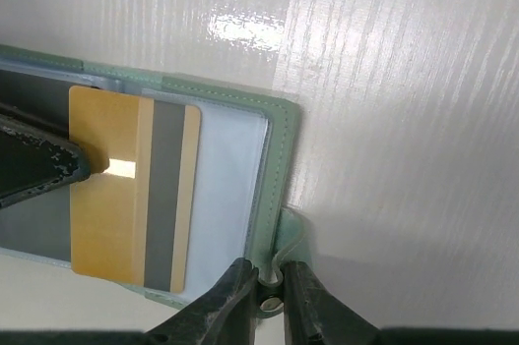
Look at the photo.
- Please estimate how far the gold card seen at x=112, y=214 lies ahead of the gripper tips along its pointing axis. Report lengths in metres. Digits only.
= 0.031
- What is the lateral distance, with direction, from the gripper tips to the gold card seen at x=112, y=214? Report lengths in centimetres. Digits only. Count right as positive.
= -7.1
